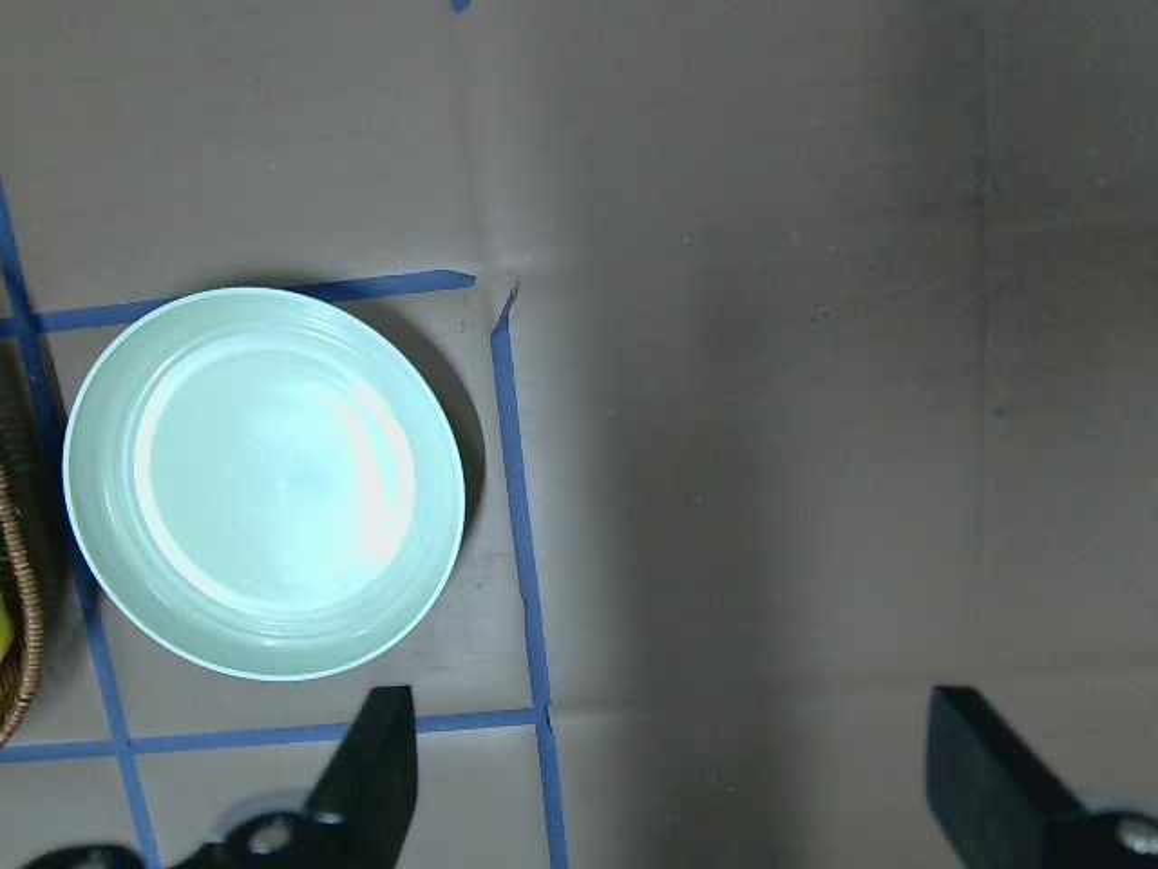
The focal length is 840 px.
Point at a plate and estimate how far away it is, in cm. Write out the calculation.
Position in the image: (263, 466)
Edges: (117, 338), (408, 629)
Size in pixels = sqrt((408 - 117)^2 + (629 - 338)^2) = 412 px
Real size: about 19.7 cm
Depth = focal length * real size / size in pixels = 840 * 19.7 / 412 = 40.2 cm
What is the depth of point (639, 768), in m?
0.460
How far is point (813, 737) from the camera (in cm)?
45.4
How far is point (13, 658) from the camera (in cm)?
43.1
